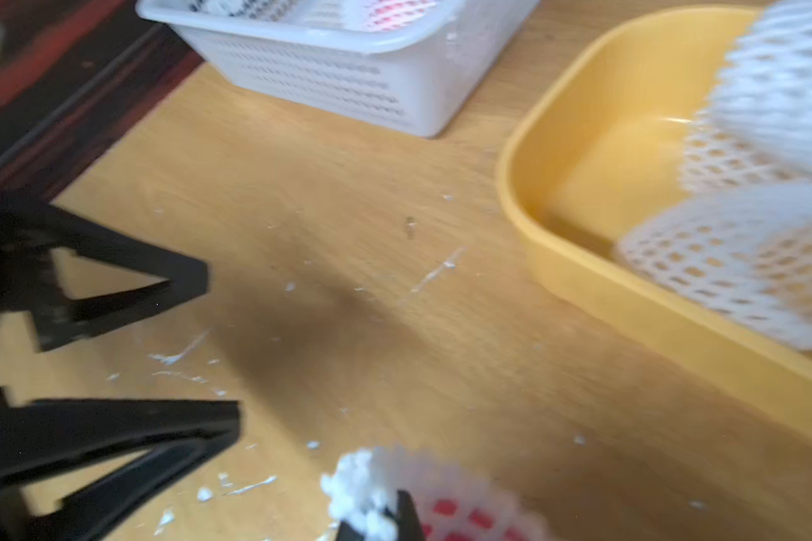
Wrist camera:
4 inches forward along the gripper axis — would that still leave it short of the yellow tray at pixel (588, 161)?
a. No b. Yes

b.

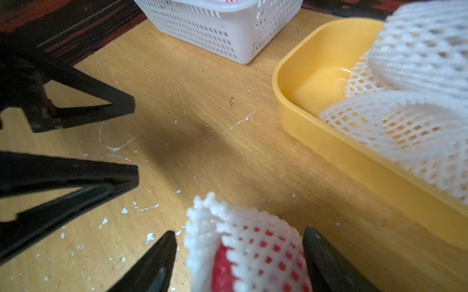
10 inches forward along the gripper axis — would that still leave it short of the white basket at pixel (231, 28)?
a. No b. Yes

a.

